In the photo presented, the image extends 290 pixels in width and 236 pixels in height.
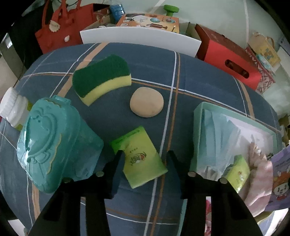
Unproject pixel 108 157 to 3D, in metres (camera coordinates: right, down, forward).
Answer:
(-0.048, 0.043, 0.141)

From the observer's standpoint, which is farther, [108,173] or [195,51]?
[195,51]

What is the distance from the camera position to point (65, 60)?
0.21 meters

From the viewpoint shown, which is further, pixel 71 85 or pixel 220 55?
pixel 220 55

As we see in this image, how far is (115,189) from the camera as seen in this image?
72 mm

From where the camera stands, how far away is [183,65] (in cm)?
22.2

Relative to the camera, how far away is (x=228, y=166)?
121 mm

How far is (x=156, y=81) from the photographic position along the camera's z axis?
0.19 meters

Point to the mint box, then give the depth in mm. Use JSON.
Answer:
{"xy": [197, 116], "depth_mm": 144}

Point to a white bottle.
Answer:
[12,107]

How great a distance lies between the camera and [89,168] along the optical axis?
11.3 centimetres

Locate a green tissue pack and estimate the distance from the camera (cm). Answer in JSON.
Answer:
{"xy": [141, 159], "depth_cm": 11.9}

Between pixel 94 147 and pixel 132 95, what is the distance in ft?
0.31

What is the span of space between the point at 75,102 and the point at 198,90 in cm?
23.2

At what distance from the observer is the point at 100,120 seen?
15.8 cm

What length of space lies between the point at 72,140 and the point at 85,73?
142 millimetres

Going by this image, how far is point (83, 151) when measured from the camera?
0.09 meters

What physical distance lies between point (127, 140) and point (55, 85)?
21.8 centimetres

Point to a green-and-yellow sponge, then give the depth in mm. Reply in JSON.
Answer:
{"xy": [101, 78], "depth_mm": 155}

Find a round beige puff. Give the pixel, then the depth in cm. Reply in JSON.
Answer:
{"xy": [147, 102], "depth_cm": 16.2}

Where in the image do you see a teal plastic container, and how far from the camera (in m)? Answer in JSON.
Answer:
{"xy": [51, 143], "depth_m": 0.060}

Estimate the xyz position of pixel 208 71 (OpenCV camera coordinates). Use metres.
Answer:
(0.166, -0.137, 0.227)
